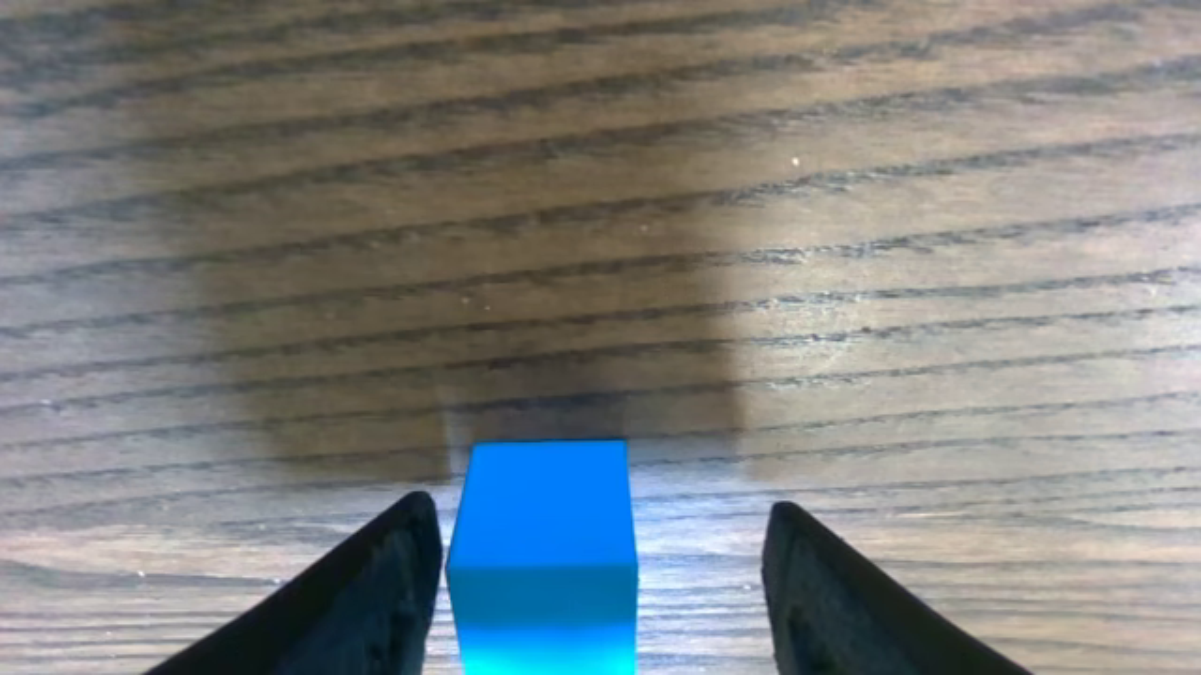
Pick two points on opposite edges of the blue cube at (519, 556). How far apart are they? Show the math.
Actual size ≈ 2.5 cm
Edges: (447, 556), (635, 556)
Apparent size = 635 - 447 = 188 px
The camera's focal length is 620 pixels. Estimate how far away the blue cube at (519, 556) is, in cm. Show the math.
Distance from the camera = focal length · actual size / apparent size = 620 · 2.5 / 188 = 8.2 cm
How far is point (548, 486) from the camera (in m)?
0.093
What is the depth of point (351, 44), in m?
0.079
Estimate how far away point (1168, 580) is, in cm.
12.8
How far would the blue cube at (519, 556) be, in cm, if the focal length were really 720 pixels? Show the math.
Distance from the camera = focal length · actual size / apparent size = 720 · 2.5 / 188 = 9.6 cm
